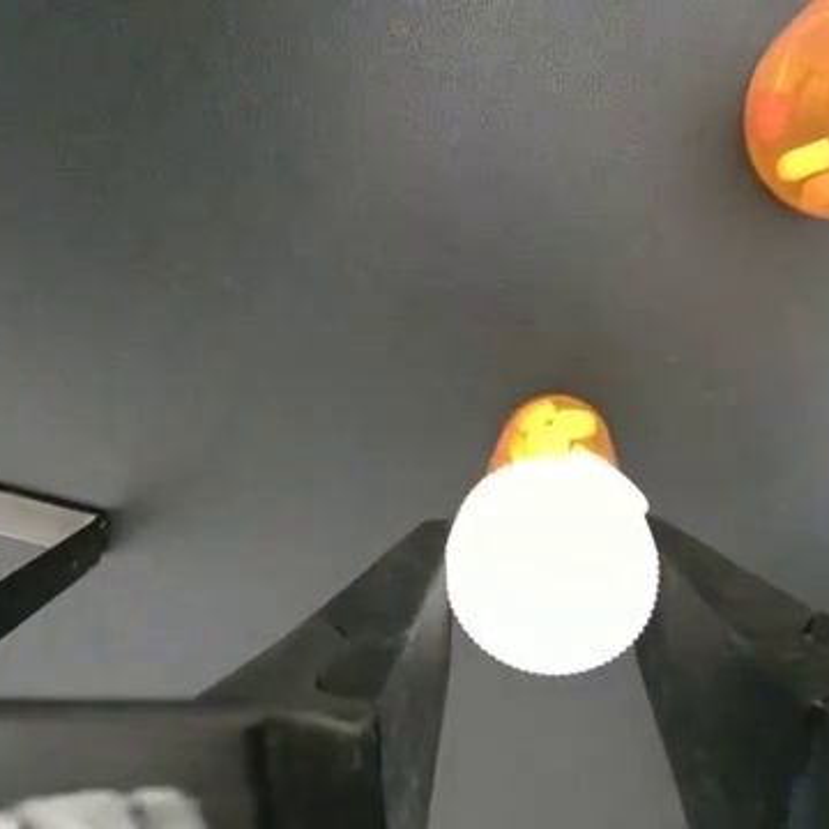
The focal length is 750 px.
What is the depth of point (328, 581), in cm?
16.0
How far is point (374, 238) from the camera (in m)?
0.14
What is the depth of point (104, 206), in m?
0.15
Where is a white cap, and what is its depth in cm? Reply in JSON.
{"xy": [549, 549], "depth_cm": 9.0}
